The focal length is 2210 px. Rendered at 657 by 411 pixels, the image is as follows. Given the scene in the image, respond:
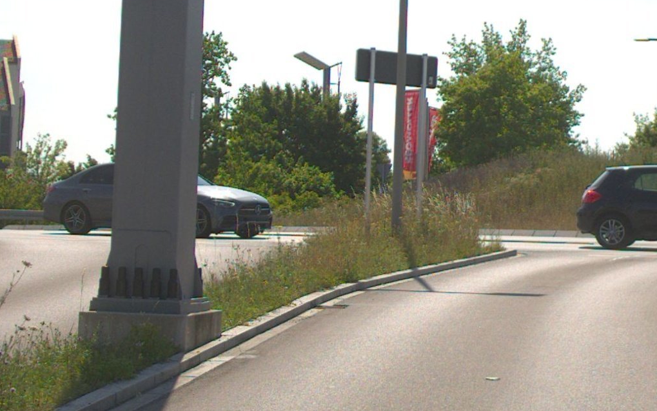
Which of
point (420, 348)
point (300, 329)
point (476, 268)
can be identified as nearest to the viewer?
point (420, 348)

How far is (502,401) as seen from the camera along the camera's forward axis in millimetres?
13833

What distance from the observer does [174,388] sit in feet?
47.7

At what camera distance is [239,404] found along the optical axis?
1368 cm

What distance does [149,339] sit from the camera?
633 inches

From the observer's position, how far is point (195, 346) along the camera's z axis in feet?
52.9

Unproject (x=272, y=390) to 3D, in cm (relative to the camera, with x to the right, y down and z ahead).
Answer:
(-37, 119, 1445)

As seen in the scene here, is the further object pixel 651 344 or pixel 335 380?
pixel 651 344

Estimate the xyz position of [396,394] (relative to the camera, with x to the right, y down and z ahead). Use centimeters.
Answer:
(44, 121, 1425)

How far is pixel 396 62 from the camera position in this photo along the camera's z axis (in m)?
34.0

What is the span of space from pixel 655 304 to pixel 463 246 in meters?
7.82

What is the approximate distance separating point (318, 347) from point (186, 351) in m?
2.18

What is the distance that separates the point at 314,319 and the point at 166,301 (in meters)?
4.04

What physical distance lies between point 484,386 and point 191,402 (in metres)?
2.14

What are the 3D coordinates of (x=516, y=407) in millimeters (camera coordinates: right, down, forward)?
(1151, 1226, 13467)

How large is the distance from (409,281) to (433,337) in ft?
24.9

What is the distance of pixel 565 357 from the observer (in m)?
16.9

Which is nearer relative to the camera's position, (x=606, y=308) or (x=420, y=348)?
(x=420, y=348)

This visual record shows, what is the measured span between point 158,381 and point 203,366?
4.11 ft

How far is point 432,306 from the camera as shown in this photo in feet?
72.6

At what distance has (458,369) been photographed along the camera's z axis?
52.2ft

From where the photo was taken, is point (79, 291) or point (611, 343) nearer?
point (611, 343)

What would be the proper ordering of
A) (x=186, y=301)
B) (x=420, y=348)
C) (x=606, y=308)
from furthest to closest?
(x=606, y=308) → (x=420, y=348) → (x=186, y=301)
